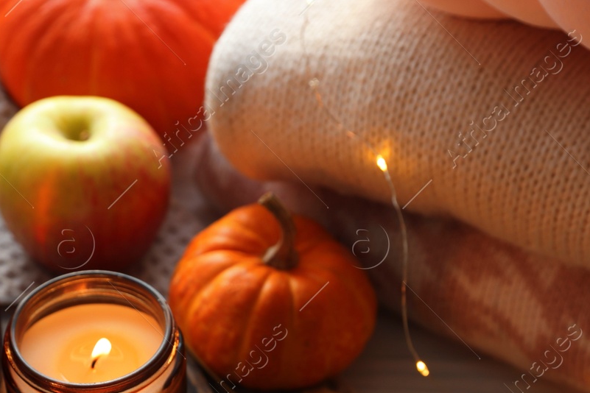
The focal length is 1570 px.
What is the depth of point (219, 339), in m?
0.69
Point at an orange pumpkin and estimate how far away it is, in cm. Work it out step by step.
Location: (272, 299)
Opposite edges: (180, 262), (368, 337)
Size in pixels = √((368 - 180)² + (337 - 262)²) = 202 px
Physical size ≈ 8.9 cm
Depth = focal length × physical size / size in pixels = 1570 × 8.9 / 202 = 69.2 cm
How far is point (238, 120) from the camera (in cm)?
70.4
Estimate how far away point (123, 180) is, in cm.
72.1
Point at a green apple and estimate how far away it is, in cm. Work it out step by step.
Location: (82, 182)
Opposite edges: (20, 111), (144, 252)
Size in pixels = √((144 - 20)² + (252 - 111)²) = 188 px
Physical size ≈ 8.6 cm
Depth = focal length × physical size / size in pixels = 1570 × 8.6 / 188 = 71.8 cm
